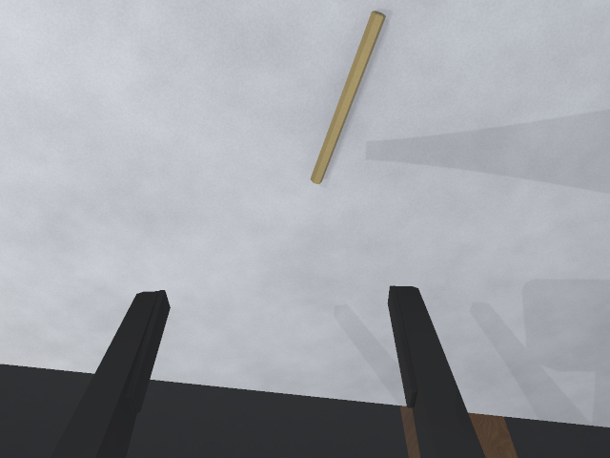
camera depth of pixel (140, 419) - 205 centimetres
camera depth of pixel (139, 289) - 26 centimetres
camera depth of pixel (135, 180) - 22 centimetres
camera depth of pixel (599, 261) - 25 centimetres
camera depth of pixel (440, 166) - 21 centimetres
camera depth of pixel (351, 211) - 23 centimetres
